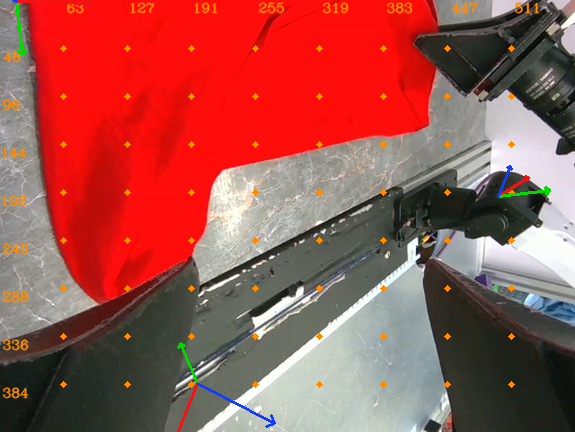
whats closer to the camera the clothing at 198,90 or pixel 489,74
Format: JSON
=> {"answer": "clothing at 198,90"}
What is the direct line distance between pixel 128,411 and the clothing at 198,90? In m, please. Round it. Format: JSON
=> {"answer_m": 0.21}
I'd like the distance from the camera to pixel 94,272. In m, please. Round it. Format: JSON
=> {"answer_m": 0.23}
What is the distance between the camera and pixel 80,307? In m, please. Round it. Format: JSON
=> {"answer_m": 0.24}
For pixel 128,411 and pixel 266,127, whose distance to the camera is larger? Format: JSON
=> {"answer": "pixel 266,127"}
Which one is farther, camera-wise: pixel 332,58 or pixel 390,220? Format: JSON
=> {"answer": "pixel 390,220"}
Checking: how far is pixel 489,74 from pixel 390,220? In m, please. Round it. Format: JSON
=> {"answer_m": 0.21}
